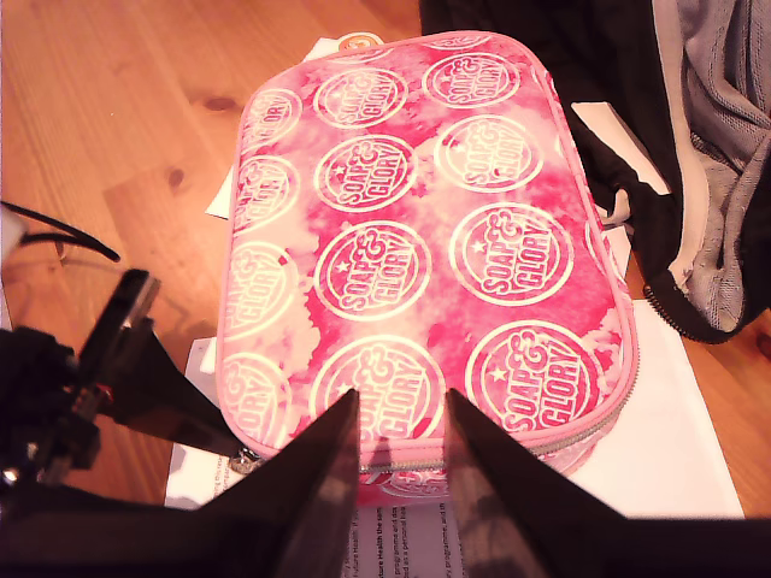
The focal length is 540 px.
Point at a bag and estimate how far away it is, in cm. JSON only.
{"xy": [418, 249], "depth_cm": 26.0}
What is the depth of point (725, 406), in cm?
30.1
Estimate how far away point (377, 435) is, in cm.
21.9
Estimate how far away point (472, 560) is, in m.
0.104
